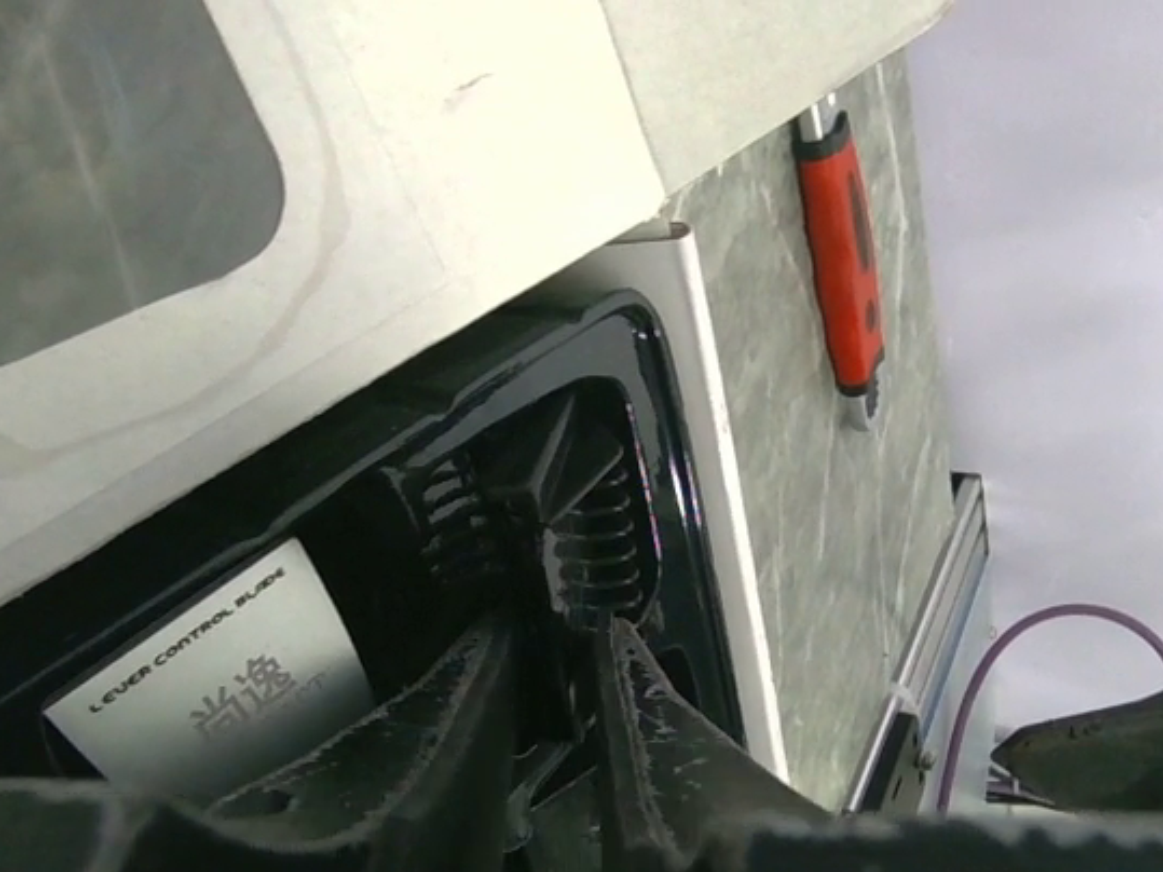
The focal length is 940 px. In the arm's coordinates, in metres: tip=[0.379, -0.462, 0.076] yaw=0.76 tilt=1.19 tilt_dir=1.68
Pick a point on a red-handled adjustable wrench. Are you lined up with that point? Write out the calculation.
Red-handled adjustable wrench: pixel (836, 203)
Where the gripper would land, going straight down: (557, 633)
Gap right in the image: about 0.220 m
Gap up in the image: about 0.124 m
Image right, in the arm's axes = (cos(yaw), sin(yaw)) = (cos(0.76), sin(0.76)) = (0.725, 0.689)
Image up, in the arm's axes = (-sin(yaw), cos(yaw)) = (-0.689, 0.725)
Move = gap right * image right + gap up * image up = 0.220 * (0.725, 0.689) + 0.124 * (-0.689, 0.725) = (0.074, 0.241) m
Target = tip + move = (0.379, -0.462) + (0.074, 0.241) = (0.453, -0.221) m
Length of the move = sqrt(0.074^2 + 0.241^2) = 0.252 m
Lined up (within 0.02 m)? 0.252 >= 0.02, so no
